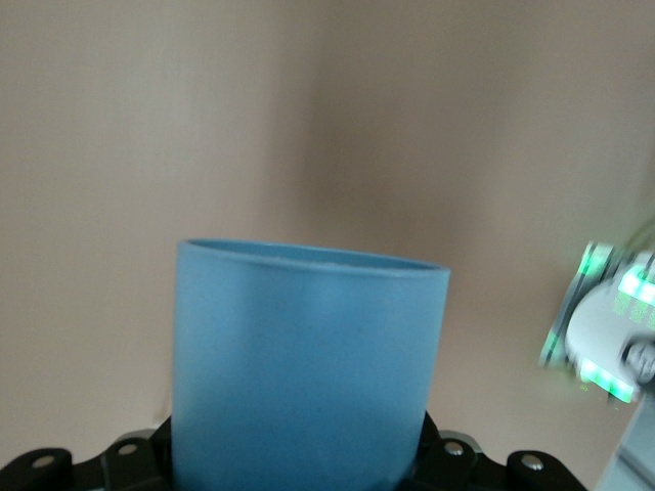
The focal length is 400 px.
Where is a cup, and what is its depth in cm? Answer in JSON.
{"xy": [308, 358], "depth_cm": 8.7}
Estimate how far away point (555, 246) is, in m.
0.55
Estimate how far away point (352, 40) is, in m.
0.41
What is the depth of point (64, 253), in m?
0.42
